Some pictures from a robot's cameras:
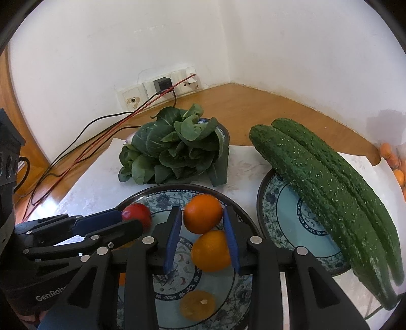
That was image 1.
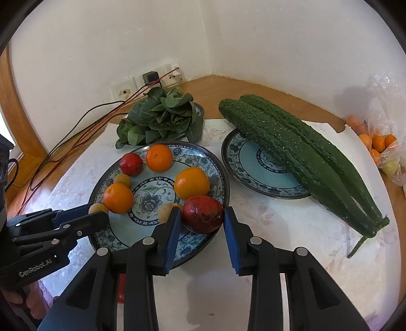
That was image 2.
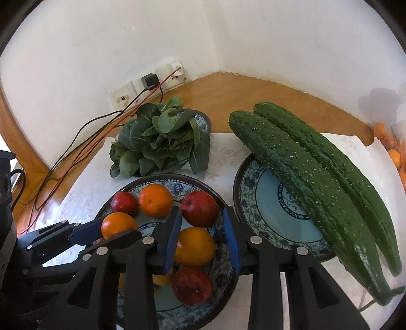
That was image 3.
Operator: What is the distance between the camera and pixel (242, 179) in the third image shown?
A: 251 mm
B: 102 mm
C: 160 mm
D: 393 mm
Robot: C: 160 mm
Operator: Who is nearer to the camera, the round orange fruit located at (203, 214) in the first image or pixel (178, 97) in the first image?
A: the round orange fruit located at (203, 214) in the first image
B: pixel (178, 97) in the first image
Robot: A: the round orange fruit located at (203, 214) in the first image
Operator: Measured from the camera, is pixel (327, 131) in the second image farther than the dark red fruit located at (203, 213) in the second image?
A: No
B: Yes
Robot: B: Yes
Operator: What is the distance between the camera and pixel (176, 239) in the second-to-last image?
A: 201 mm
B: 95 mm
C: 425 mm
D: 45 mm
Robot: B: 95 mm
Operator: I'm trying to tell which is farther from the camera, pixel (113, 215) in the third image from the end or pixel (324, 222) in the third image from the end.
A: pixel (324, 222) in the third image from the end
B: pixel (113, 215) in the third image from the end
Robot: B: pixel (113, 215) in the third image from the end
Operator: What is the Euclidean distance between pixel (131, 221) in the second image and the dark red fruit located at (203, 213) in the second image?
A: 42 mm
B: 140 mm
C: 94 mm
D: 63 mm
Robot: C: 94 mm
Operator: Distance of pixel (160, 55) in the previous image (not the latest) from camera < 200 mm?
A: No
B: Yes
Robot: A: No
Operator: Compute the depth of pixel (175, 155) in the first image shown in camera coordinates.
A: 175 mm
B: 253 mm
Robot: A: 175 mm
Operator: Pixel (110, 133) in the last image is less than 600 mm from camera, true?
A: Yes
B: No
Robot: A: Yes
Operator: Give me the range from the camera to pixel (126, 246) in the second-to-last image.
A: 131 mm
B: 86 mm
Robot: A: 131 mm
